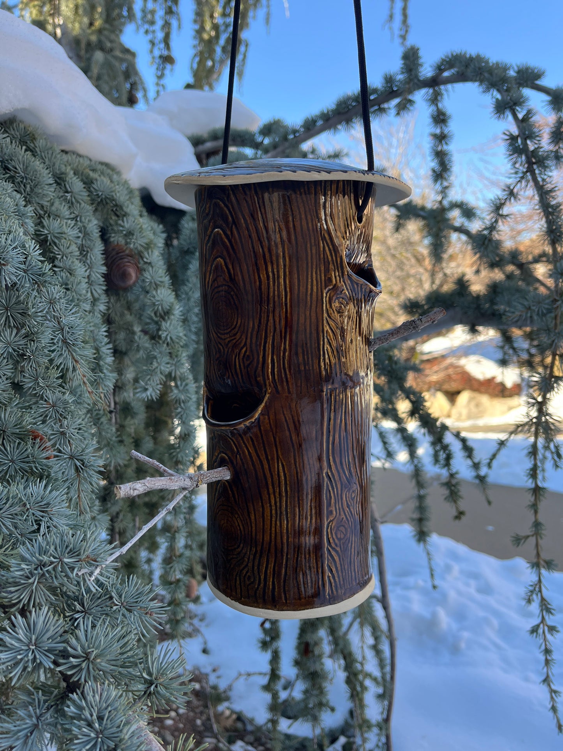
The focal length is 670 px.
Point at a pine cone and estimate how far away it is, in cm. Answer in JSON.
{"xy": [121, 267], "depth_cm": 63.9}
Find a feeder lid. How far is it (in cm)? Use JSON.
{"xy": [281, 172], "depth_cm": 41.5}
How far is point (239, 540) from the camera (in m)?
0.47
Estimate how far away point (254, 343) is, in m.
0.46
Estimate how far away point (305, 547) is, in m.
0.47
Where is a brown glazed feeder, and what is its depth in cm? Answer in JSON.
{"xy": [286, 380], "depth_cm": 45.8}
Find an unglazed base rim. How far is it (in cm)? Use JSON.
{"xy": [299, 614], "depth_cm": 46.2}
